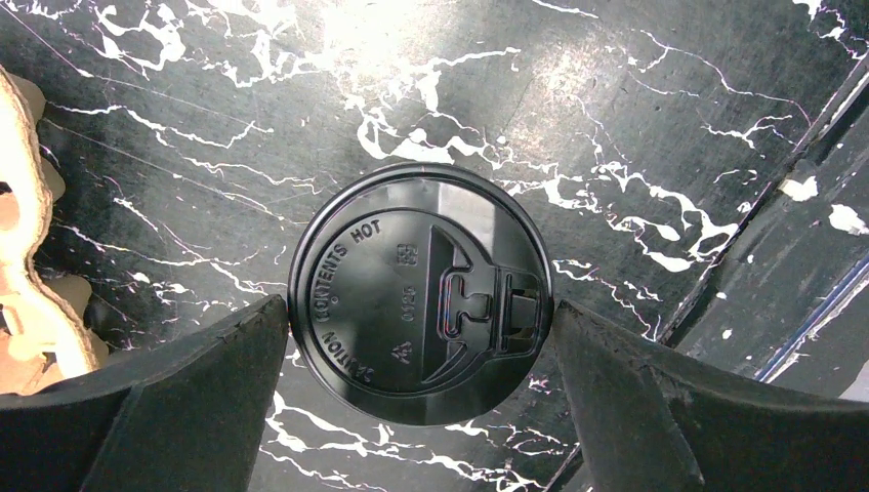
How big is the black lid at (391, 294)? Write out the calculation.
Physical span: about 8.5 cm
Edges: (288, 294), (551, 294)
Span in pixels = 551 - 288 = 263 px
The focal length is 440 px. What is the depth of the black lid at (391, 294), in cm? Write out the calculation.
Depth = focal length * physical span / span in pixels = 440 * 8.5 / 263 = 14.2 cm
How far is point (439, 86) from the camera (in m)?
0.222
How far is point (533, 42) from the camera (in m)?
0.214
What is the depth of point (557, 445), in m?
0.309
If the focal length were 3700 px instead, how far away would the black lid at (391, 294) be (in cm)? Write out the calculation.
Depth = focal length * physical span / span in pixels = 3700 * 8.5 / 263 = 119.6 cm
